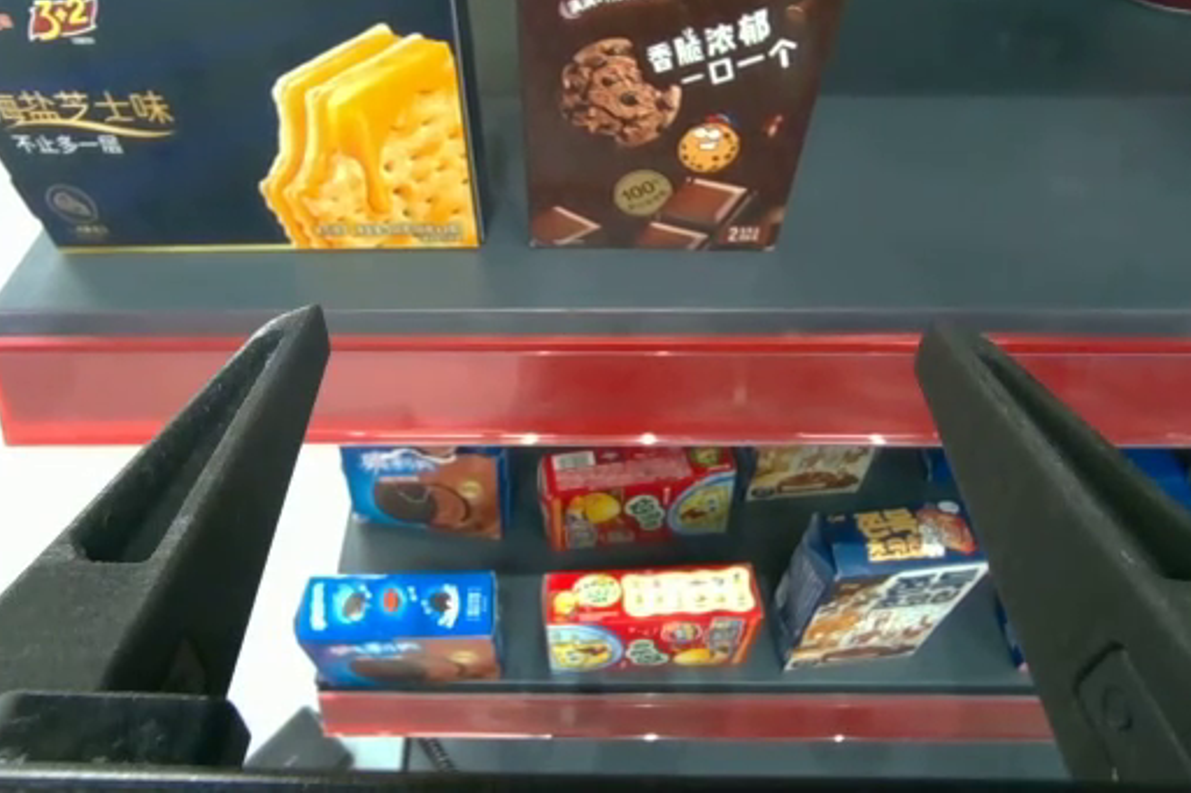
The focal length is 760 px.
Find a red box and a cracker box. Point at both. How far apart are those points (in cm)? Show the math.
Red box: pixel (624, 494), depth ≈ 60.8 cm
Cracker box: pixel (645, 617), depth ≈ 53.7 cm
Offset across the image ≈ 7.8 cm
Depth offset = 60.8 - 53.7 = 7.1 cm
Straight-line distance = √(offset across the image² + depth offset²) = √(7.8² + 7.1²) = 10.5 cm
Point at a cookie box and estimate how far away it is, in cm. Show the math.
Position in the image: (398, 631)
Edge pixels: (296, 632), (496, 628)
Size in pixels = √((496 - 296)² + (632 - 628)²) = 200 px
Physical size ≈ 14.0 cm
Distance from the camera = focal length × physical size / size in pixels = 760 × 14.0 / 200 = 53.2 cm
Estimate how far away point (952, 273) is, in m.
0.278
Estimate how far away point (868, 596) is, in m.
0.505
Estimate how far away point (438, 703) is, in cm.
57.9
